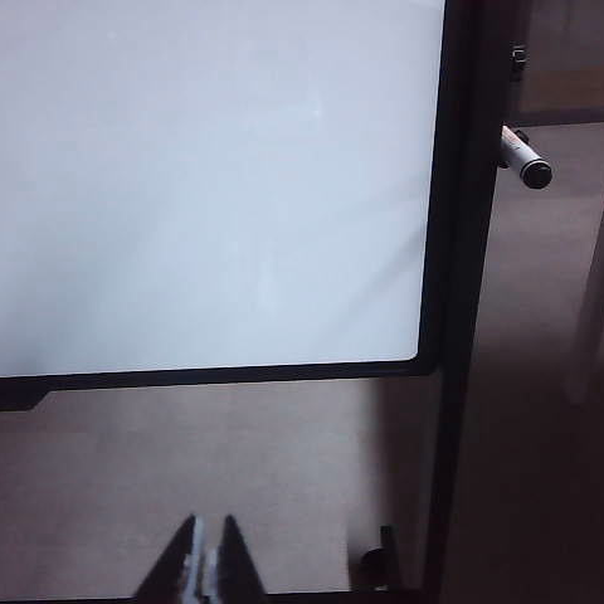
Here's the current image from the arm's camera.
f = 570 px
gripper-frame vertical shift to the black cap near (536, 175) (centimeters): down: 3.2
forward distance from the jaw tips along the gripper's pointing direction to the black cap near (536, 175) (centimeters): 26.8
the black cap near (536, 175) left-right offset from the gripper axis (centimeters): right: 16.3
